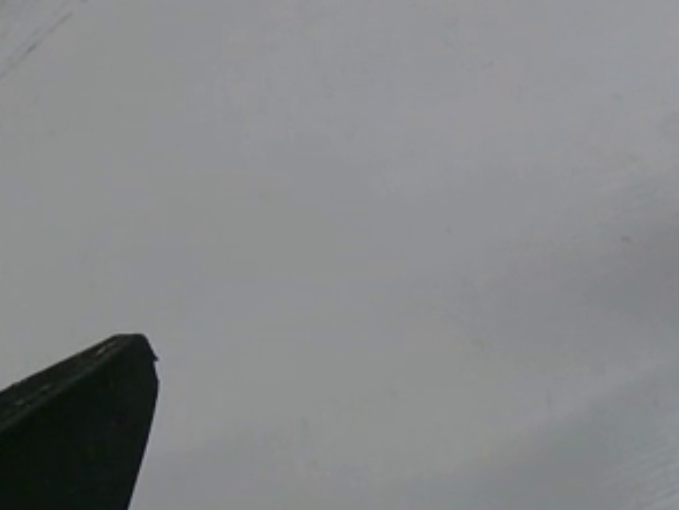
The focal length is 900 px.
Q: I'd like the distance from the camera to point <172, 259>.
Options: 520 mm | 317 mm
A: 520 mm
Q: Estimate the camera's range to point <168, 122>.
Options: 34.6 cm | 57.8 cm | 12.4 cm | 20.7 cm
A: 57.8 cm
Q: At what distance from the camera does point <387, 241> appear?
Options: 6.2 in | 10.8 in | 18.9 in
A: 18.9 in
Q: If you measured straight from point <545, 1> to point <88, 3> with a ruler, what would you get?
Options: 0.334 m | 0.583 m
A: 0.334 m
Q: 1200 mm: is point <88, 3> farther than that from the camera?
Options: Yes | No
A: No
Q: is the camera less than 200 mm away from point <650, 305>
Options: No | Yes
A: No
